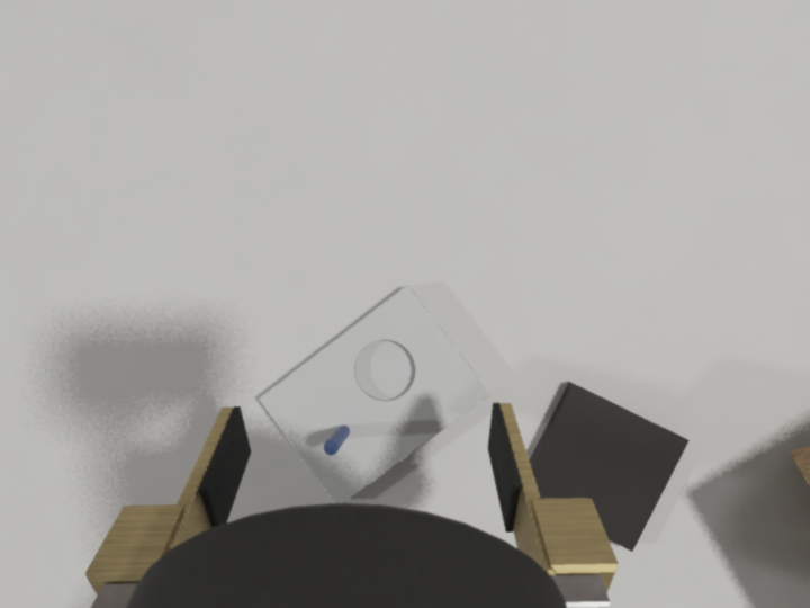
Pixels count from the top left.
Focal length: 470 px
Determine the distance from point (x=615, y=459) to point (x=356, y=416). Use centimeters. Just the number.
9.9
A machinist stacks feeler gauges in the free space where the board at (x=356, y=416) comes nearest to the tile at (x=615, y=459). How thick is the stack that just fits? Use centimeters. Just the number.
2.6
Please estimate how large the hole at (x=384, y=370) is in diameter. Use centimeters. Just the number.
2.4
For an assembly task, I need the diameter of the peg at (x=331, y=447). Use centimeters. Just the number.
0.5
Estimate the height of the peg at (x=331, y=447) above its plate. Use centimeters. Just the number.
2.1
